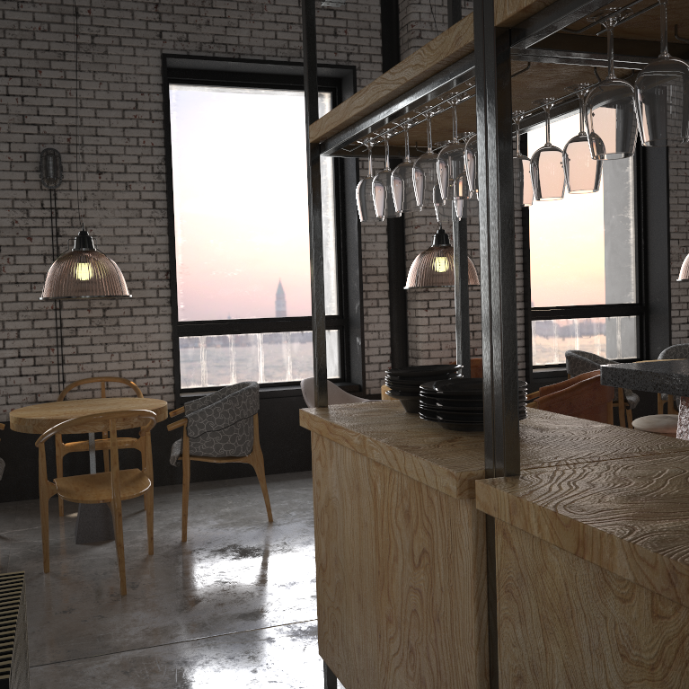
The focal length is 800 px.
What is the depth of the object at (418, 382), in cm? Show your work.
Edge pixels: (385, 380), (454, 378)
Real size ≈ 23.0 cm
Size in the image = √((454 - 385)² + (380 - 378)²) = 69 px
Distance = focal length × real size / size in the image = 800 × 23.0 / 69 = 266.7 cm
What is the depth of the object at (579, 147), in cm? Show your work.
Edge pixels: (575, 86), (586, 193)
Real size ≈ 27.7 cm
Size in the image = √((586 - 575)² + (193 - 86)²) = 108 px
Distance = focal length × real size / size in the image = 800 × 27.7 / 108 = 205.2 cm
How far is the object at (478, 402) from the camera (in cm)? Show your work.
Edge pixels: (420, 402), (526, 404)
Real size ≈ 30.9 cm
Size in the image = √((526 - 420)² + (404 - 402)²) = 106 px
Distance = focal length × real size / size in the image = 800 × 30.9 / 106 = 233.2 cm
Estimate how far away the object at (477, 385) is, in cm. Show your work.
Edge pixels: (421, 385), (526, 385)
Real size ≈ 30.5 cm
Size in the image = 526 - 421 = 105 px
Distance = focal length × real size / size in the image = 800 × 30.5 / 105 = 232.4 cm
